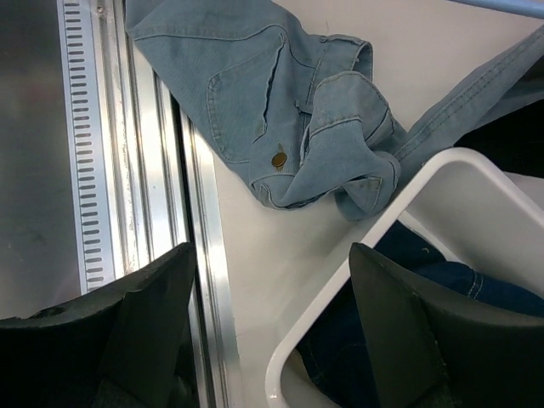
**In the left-right direction, how far is the brass button at x=280, y=157 from the fingers, in cm?**
Right by 0.8 centimeters.

**How far ahead of your fingertips is the brass button at x=280, y=157, counting only the way the gripper faces, in cm?**
16.7 centimeters.

**Is the light denim shirt at x=284, y=101 to your left, gripper-wise? True or false?**
False.

**What distance is the light denim shirt at x=284, y=101 from the camera at, in cm?**
35.1 centimeters.

